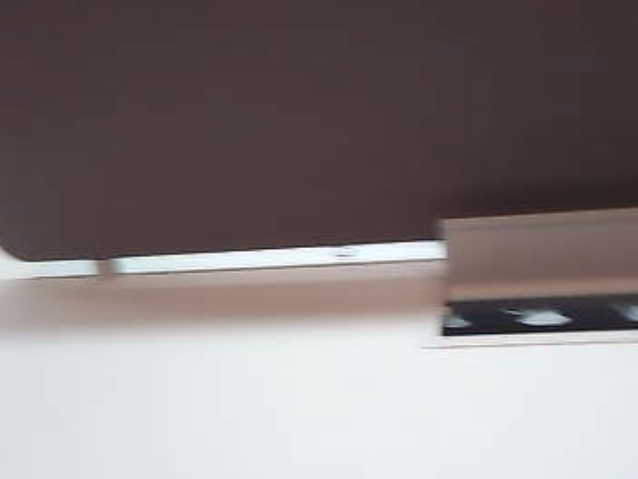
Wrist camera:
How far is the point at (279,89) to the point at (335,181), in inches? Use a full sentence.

The real-world distance between the point at (279,89) and the point at (335,181) is approximately 3.4 inches.

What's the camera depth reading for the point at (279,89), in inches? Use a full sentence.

In camera coordinates, the point at (279,89) has a depth of 25.9 inches.

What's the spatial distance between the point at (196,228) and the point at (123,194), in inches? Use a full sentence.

The point at (196,228) and the point at (123,194) are 2.6 inches apart.

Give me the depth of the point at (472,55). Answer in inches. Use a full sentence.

The camera is separated from the point at (472,55) by 24.4 inches.

